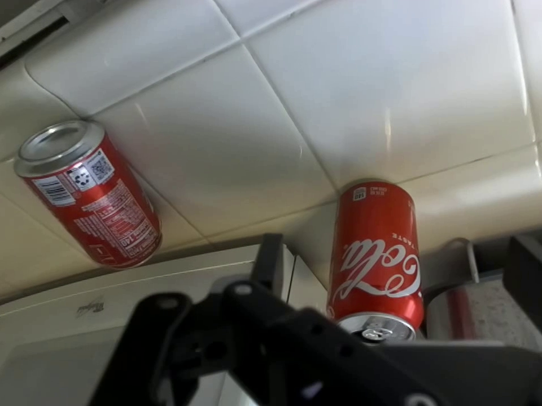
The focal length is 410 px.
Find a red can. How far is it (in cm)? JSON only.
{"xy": [376, 309], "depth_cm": 25.5}
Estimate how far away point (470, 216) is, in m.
0.35
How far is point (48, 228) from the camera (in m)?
0.43
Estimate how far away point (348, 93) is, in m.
0.28
